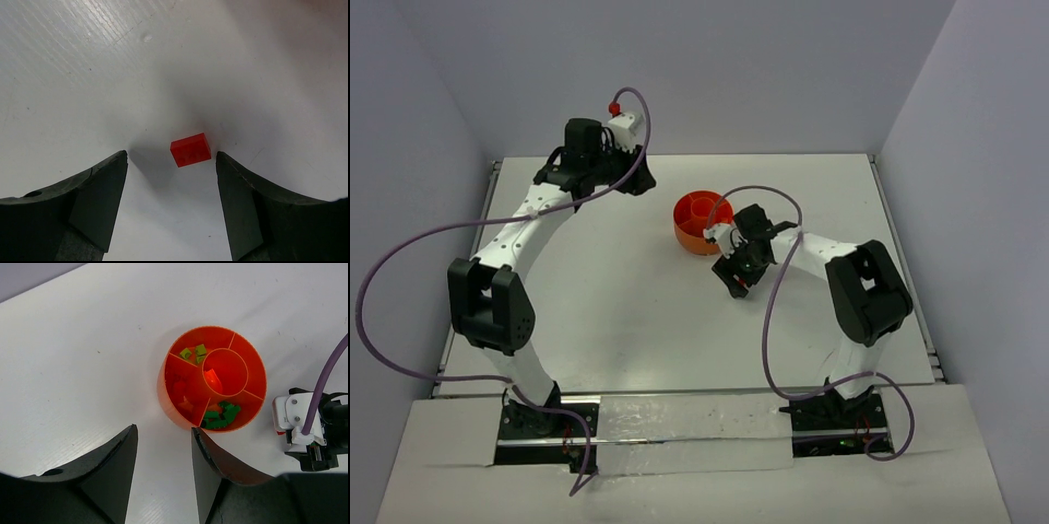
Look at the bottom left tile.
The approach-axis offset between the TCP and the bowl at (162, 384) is 126 millimetres.
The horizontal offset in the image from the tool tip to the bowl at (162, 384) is 9 millimetres to the left.
